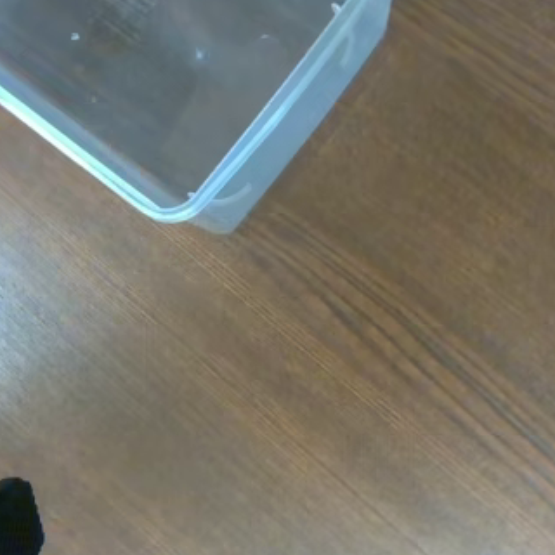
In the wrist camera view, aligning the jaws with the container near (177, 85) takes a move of 8 cm left and 5 cm up.
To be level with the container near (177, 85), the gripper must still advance 31 cm.
